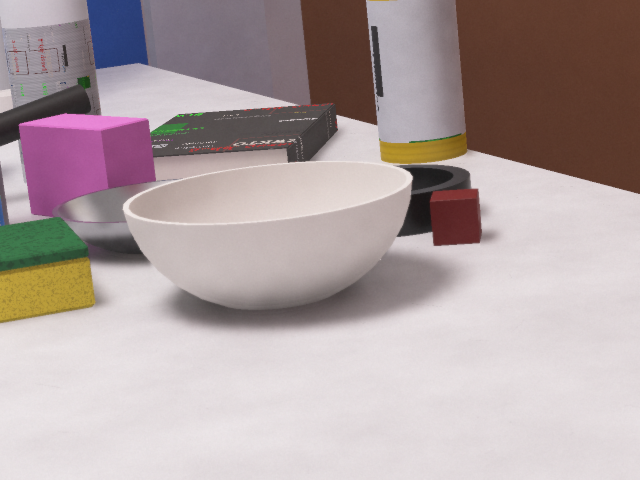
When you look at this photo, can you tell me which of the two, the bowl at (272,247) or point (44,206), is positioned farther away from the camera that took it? Point (44,206)
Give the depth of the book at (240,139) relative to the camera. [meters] 1.204 m
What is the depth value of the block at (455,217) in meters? 0.913 m
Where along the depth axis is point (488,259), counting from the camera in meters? 0.877 m
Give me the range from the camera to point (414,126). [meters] 1.159 m
